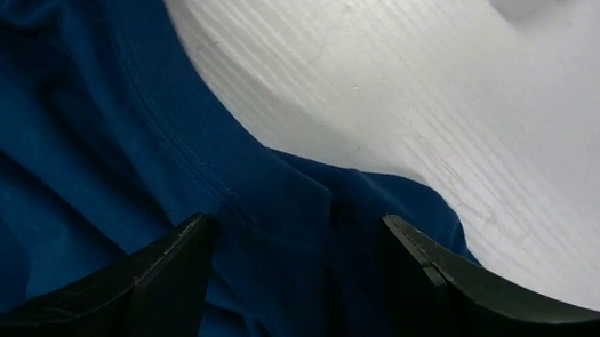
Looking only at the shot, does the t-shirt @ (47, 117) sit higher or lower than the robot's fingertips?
Higher.
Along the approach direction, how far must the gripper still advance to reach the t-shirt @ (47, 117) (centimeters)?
Around 3.9 cm.
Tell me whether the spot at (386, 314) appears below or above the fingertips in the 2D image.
Below.
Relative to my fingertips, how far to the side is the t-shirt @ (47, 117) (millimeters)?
Left 92 mm.
